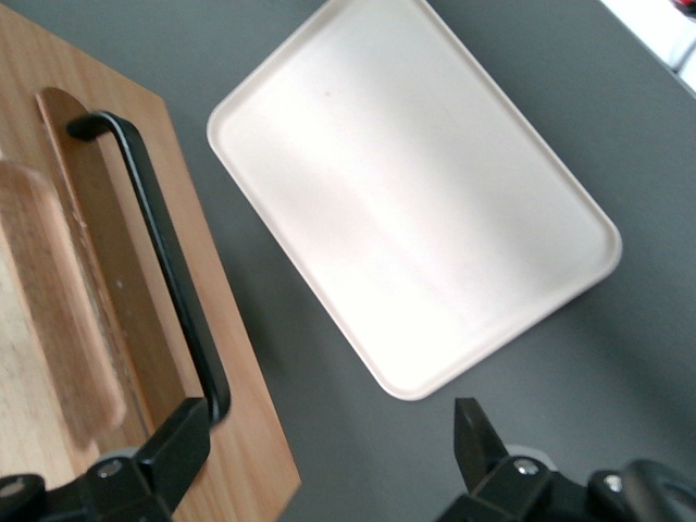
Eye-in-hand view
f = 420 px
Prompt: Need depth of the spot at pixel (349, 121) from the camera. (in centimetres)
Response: Estimated at 45.1 centimetres.

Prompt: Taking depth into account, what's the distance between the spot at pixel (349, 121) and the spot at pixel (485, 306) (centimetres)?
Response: About 24.1 centimetres, straight-line.

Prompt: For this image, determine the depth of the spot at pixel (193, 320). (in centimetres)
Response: Approximately 21.2 centimetres.

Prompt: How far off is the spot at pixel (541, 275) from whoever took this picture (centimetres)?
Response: Close to 41.1 centimetres.

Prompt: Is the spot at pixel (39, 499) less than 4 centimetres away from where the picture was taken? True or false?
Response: false

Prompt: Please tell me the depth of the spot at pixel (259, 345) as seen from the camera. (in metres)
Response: The camera is 0.479 metres from the spot at pixel (259, 345).

